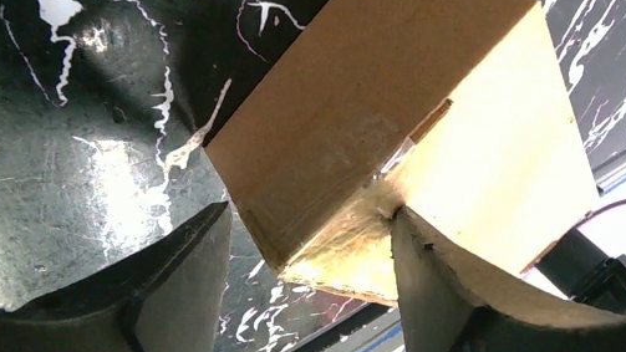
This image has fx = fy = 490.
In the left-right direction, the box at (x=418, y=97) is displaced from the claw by 1.1 inches to the right.
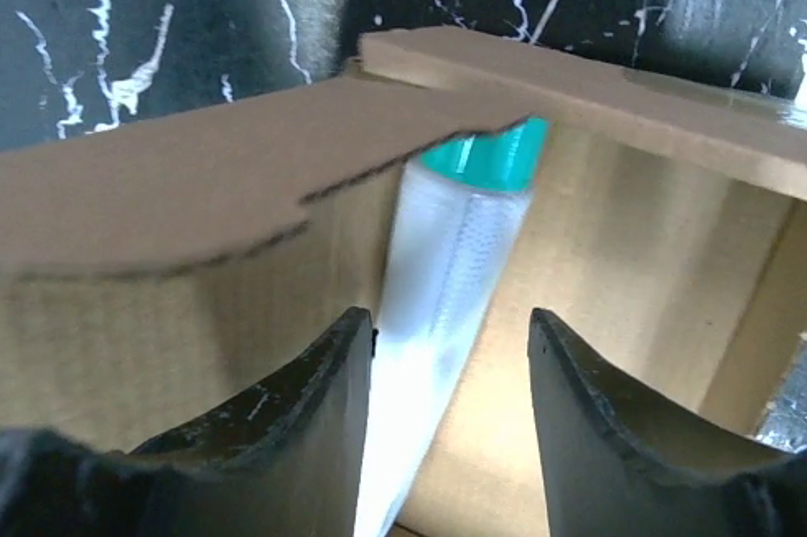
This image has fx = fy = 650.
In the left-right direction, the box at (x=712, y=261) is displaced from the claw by 2.7 inches to the right.
